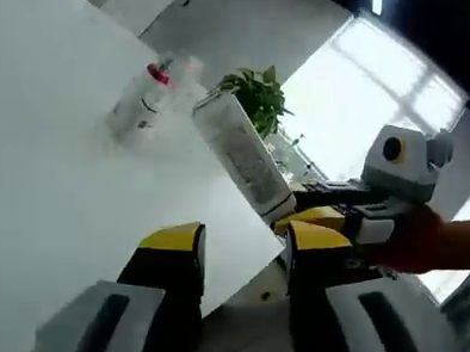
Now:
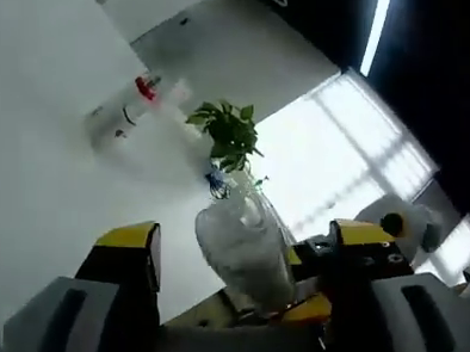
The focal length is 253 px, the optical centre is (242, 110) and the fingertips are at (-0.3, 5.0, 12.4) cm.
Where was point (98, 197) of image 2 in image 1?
[131, 192]
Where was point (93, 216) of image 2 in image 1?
[128, 212]
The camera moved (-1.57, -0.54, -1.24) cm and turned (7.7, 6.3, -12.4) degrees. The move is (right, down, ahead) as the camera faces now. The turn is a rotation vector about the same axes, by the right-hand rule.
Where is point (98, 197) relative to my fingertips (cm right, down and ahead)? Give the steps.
In image 1: (131, 192)
Lens distortion: too large to triangulate
Estimated depth ≈ 29.0 cm
Right of the camera ≈ -19.7 cm
Down from the camera ≈ 11.9 cm
Offset = (right, down, depth) - fingertips = (-19.7, 11.9, 29.0) - (-0.3, 5.0, 12.4) = (-19.4, 6.9, 16.6) cm
If I closed now, would that point be between the fingertips? no
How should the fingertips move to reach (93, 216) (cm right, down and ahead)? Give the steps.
In image 1: (128, 212)
Lens distortion: too large to triangulate
Estimated depth ≈ 25.3 cm
Right of the camera ≈ -18.4 cm
Down from the camera ≈ 13.2 cm
Offset = (right, down, depth) - fingertips = (-18.4, 13.2, 25.3) - (-0.3, 5.0, 12.4) = (-18.1, 8.2, 12.9) cm
If I closed now, would that point be between the fingertips? no
